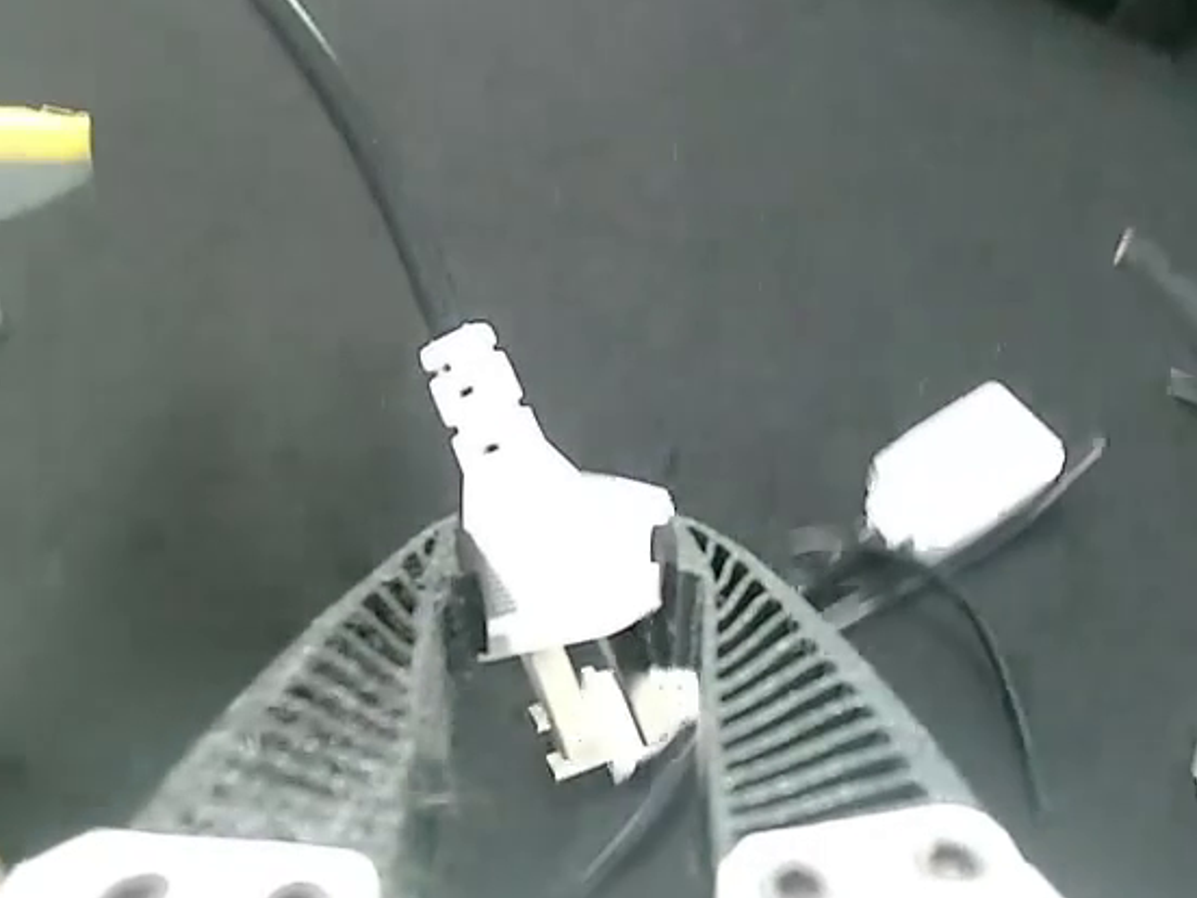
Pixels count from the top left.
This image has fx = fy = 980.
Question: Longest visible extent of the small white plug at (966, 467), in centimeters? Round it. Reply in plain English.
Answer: Physically, the small white plug at (966, 467) is about 6 cm in length.

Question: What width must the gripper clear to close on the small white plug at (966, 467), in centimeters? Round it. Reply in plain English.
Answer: The small white plug at (966, 467) is approximately 3 cm in width.

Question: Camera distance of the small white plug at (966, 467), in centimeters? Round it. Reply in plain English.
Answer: The camera sees the small white plug at (966, 467) at a depth of 27 cm.

